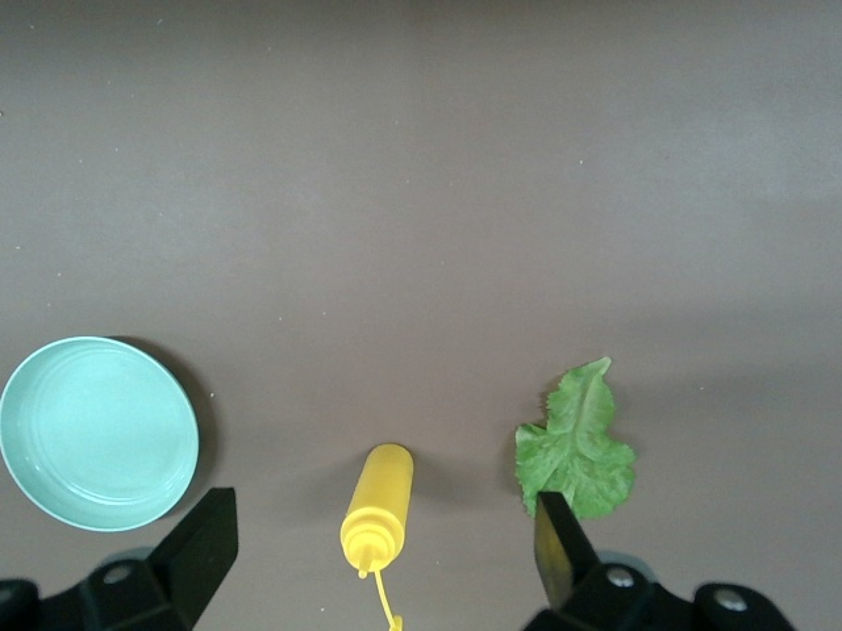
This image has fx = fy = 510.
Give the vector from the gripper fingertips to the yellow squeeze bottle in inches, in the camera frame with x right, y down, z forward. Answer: [-1.0, 3.7, 7.8]
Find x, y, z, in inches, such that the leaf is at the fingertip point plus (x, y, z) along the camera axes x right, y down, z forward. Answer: [5.9, 2.9, 12.7]
